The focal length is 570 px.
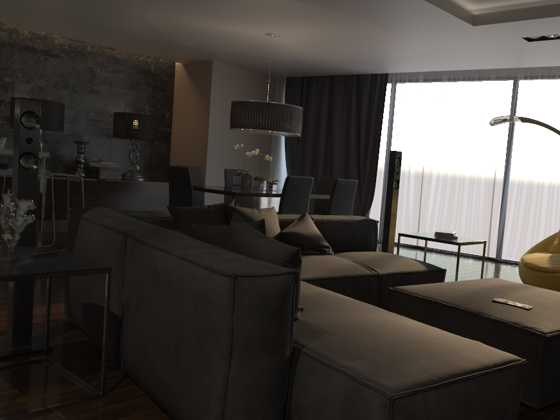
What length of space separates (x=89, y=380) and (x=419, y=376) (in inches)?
63.5

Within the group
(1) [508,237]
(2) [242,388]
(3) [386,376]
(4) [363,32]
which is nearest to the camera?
(3) [386,376]

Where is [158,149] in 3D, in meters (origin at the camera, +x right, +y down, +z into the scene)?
(-1.86, -0.94, 9.11)

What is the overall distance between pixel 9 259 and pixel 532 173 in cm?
635

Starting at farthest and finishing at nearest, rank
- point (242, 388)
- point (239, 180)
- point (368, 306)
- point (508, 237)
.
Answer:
1. point (508, 237)
2. point (239, 180)
3. point (368, 306)
4. point (242, 388)

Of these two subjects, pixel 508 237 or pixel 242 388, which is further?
pixel 508 237

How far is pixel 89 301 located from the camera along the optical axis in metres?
3.05

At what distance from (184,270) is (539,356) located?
1.62 m

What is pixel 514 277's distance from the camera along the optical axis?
20.2ft

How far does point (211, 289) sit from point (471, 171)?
6386 millimetres

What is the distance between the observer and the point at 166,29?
6729 mm

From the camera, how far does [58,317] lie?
371cm

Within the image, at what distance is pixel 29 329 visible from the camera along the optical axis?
10.2 feet

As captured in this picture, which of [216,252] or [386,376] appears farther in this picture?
[216,252]

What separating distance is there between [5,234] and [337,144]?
263 inches

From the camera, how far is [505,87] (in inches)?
286

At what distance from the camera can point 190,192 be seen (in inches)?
224

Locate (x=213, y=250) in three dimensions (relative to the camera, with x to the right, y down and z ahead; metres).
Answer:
(-0.26, 0.16, 2.29)

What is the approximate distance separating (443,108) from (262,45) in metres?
2.74

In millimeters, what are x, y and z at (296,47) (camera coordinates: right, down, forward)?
(202, -1974, 6896)

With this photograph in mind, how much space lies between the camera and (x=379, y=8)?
493 cm

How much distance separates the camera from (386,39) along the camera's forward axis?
6008 mm

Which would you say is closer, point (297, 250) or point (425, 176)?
point (297, 250)
